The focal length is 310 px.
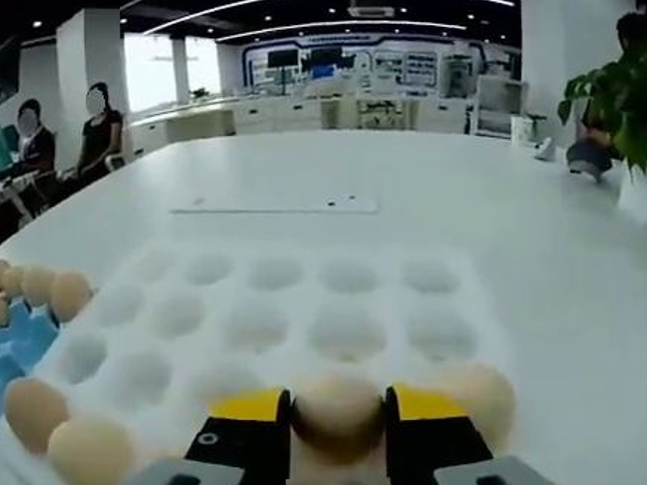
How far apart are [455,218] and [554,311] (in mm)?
179

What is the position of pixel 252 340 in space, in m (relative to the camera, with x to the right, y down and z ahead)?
(-0.040, 0.054, 0.164)

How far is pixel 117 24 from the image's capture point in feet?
9.668

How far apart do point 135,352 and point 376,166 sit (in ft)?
1.642

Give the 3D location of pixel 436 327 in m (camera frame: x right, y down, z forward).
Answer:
(0.063, 0.048, 0.163)

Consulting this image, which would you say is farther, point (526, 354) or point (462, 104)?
point (462, 104)

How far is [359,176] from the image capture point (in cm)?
50.4

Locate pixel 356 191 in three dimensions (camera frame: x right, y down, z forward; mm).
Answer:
(47, -74, 446)

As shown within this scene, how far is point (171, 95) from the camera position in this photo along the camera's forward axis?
526.1 cm

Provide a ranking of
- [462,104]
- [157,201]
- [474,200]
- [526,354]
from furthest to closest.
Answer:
[462,104], [157,201], [474,200], [526,354]

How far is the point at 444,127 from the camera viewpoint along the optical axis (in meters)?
2.341

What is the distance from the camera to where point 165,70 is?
4.937 metres

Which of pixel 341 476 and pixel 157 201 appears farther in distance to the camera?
pixel 157 201

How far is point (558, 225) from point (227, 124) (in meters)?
3.880

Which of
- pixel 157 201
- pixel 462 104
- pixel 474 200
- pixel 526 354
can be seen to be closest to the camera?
pixel 526 354

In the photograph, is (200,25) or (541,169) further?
(200,25)

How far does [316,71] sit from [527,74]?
2486 mm

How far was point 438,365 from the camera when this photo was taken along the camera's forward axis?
13.8cm

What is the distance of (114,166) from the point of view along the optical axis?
6.192 feet

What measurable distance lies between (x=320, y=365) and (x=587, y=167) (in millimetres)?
708

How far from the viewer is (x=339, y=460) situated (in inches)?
3.69

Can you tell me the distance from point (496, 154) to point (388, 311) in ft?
2.143

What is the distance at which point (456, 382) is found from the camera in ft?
0.371
